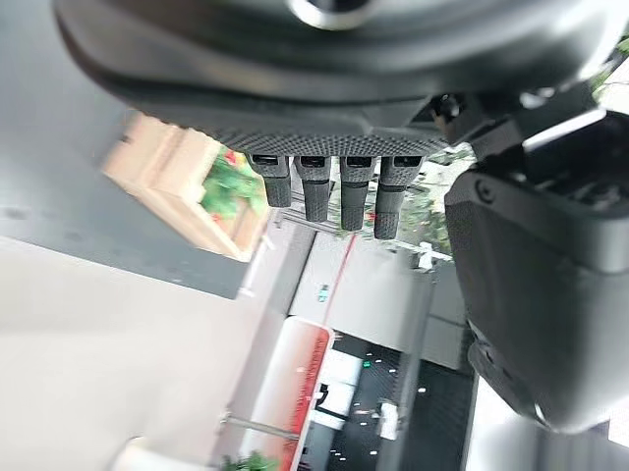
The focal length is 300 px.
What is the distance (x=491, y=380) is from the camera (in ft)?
0.27

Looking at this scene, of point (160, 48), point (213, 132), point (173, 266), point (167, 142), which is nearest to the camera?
point (160, 48)

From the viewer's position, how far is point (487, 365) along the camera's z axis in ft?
0.26

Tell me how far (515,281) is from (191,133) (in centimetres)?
48.4

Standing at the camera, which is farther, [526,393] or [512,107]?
[526,393]

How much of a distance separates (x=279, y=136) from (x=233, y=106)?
0.72 inches

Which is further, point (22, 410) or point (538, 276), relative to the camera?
point (22, 410)

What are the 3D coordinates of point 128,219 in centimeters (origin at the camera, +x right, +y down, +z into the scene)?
(-33.6, -4.1, 49.6)

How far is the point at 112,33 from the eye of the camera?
45 mm

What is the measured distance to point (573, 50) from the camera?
4.2cm

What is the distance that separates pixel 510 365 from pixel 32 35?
19.42 inches

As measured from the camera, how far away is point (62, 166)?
37.7cm

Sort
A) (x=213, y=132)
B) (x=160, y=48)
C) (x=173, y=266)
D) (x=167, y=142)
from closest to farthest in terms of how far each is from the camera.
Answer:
(x=160, y=48) → (x=213, y=132) → (x=167, y=142) → (x=173, y=266)

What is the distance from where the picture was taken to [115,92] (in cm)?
5.4

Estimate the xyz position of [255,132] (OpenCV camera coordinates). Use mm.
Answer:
(-16, -23, 63)

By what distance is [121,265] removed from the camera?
0.51 m

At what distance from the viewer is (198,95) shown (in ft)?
0.17

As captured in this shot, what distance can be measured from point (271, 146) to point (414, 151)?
3.9cm

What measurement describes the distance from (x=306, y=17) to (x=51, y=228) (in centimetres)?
49.8

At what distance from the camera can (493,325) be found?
0.229 ft

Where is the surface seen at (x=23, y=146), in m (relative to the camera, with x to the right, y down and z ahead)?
(-0.345, -0.109, 0.329)

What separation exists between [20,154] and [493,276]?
477mm

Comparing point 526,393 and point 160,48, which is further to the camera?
point 526,393
